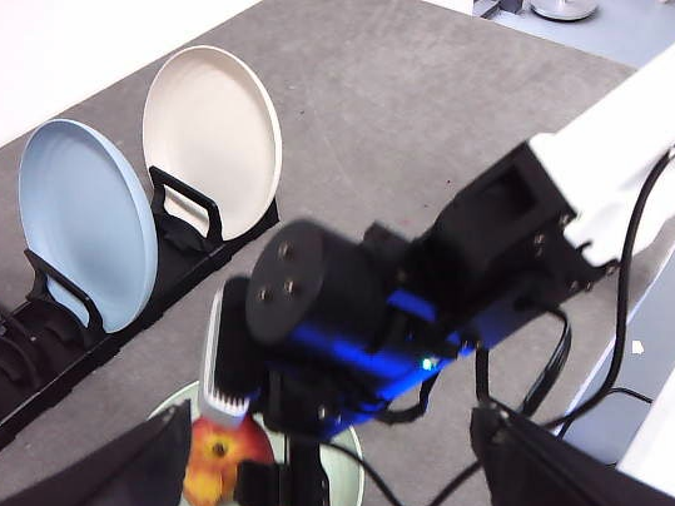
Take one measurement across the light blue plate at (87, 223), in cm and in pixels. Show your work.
Real size ≈ 19.9 cm
Edge pixels: (61, 119), (115, 332)
Size in pixels = √((115 - 61)² + (332 - 119)²) = 220 px
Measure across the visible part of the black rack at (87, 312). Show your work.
Real size ≈ 11.6 cm
Edge pixels: (41, 257), (118, 350)
Size in pixels = √((118 - 41)² + (350 - 257)²) = 121 px
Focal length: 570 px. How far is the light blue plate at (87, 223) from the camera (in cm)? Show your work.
Distance from the camera = focal length × real size / size in pixels = 570 × 19.9 / 220 = 51.6 cm
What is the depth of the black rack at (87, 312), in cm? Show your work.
Distance from the camera = focal length × real size / size in pixels = 570 × 11.6 / 121 = 54.6 cm
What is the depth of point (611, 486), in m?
0.089
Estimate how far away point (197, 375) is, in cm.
55.1
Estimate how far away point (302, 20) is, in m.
0.969
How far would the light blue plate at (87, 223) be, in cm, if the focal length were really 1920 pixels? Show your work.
Distance from the camera = focal length × real size / size in pixels = 1920 × 19.9 / 220 = 173.7 cm
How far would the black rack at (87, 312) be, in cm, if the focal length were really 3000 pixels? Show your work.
Distance from the camera = focal length × real size / size in pixels = 3000 × 11.6 / 121 = 287.6 cm
